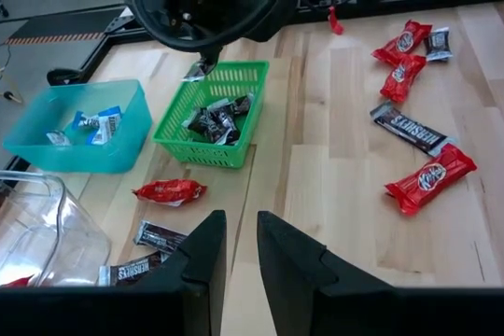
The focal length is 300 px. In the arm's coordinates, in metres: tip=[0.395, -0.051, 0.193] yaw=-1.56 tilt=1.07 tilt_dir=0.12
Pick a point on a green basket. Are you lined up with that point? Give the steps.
Green basket: pixel (235, 79)
Spot straight below the gripper: below the image
Offset right in the image ≈ -0.011 m
Offset up in the image ≈ 0.319 m
Image right, in the arm's axes = (cos(yaw), sin(yaw)) = (cos(-1.56), sin(-1.56)) = (0.011, -1.000)
Image up, in the arm's axes = (-sin(yaw), cos(yaw)) = (1.000, 0.011)
Move = offset right × image right + offset up × image up = -0.011 × (0.011, -1.000) + 0.319 × (1.000, 0.011) = (0.319, 0.015) m
New position = tip + move = (0.395, -0.051) + (0.319, 0.015) = (0.714, -0.036) m
Distance to move = √(0.319² + 0.015²) = 0.319 m
Lined up (within 0.02 m)? 0.319 ≥ 0.02, so no
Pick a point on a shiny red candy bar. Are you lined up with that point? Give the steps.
Shiny red candy bar: pixel (403, 43)
Spot straight below the gripper: below the image
Offset right in the image ≈ 0.224 m
Offset up in the image ≈ 0.345 m
Image right, in the arm's axes = (cos(yaw), sin(yaw)) = (cos(-1.56), sin(-1.56)) = (0.011, -1.000)
Image up, in the arm's axes = (-sin(yaw), cos(yaw)) = (1.000, 0.011)
Move = offset right × image right + offset up × image up = 0.224 × (0.011, -1.000) + 0.345 × (1.000, 0.011) = (0.347, -0.220) m
New position = tip + move = (0.395, -0.051) + (0.347, -0.220) = (0.742, -0.271) m
Distance to move = √(0.347² + (-0.220)²) = 0.411 m
Lined up (within 0.02 m)? 0.411 ≥ 0.02, so no
